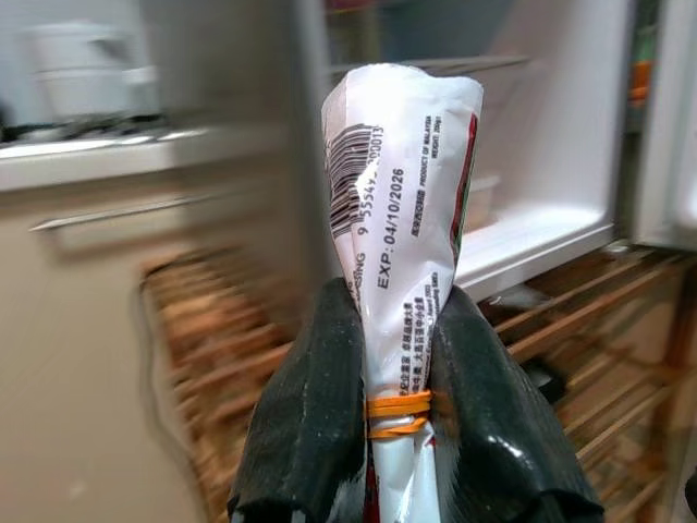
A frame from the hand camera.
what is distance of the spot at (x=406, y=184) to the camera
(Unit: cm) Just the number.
8
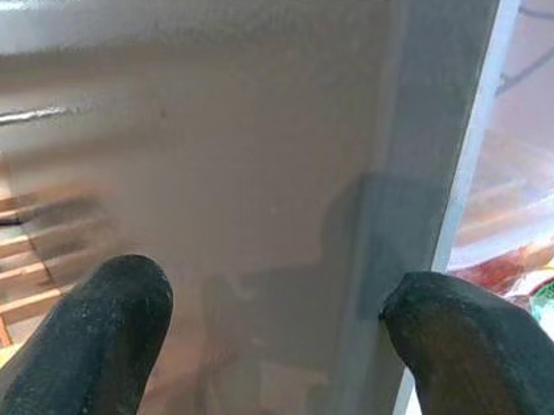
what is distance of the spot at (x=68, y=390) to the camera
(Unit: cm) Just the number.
6
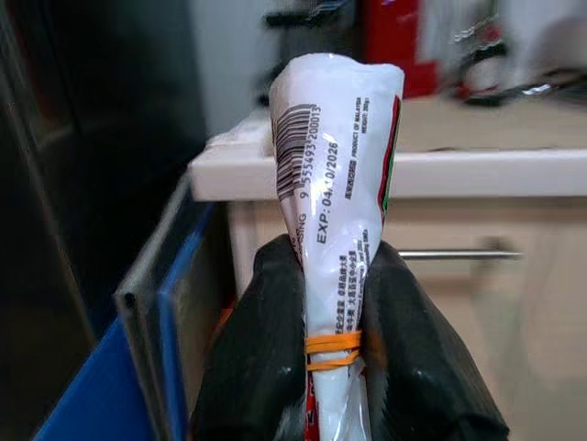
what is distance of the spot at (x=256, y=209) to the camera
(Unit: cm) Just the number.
31
